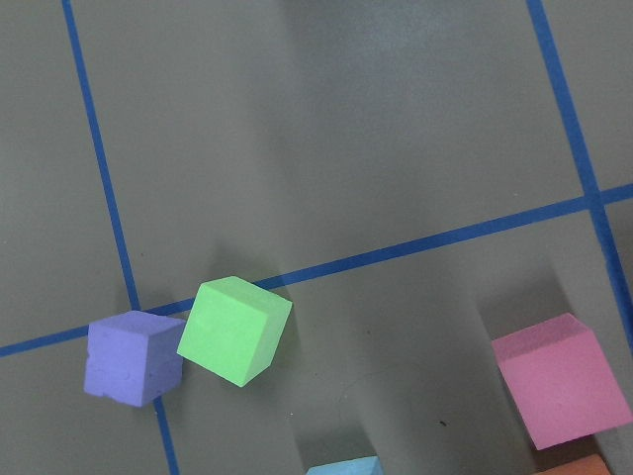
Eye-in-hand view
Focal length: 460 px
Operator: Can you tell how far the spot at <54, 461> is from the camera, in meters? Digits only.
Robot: 0.473
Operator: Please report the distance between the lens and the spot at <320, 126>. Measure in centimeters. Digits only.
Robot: 38.4
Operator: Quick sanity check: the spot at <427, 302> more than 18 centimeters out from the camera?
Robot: Yes.
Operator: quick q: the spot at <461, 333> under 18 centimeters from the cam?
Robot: No.
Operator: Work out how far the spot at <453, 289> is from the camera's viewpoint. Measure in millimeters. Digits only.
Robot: 357
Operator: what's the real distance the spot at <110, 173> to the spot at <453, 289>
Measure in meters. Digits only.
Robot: 0.337
